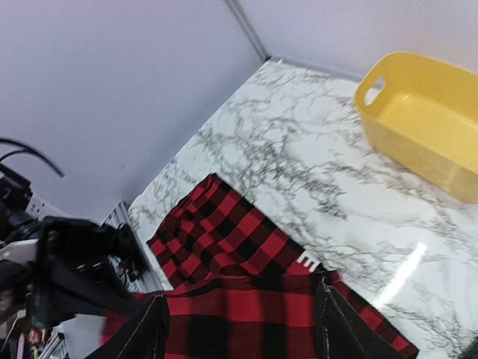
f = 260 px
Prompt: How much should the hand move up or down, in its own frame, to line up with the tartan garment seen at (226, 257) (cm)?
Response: It's 27.3 centimeters down.

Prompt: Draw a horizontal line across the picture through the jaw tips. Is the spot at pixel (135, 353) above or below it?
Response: In the picture, the spot at pixel (135, 353) is below the jaw tips.

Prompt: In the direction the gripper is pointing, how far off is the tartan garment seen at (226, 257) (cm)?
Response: 31.7 centimeters along the approach axis.

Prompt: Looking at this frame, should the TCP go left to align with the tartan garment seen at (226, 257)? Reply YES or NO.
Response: YES

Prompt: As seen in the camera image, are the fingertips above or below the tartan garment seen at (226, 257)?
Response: In the camera image, the fingertips are below the tartan garment seen at (226, 257).

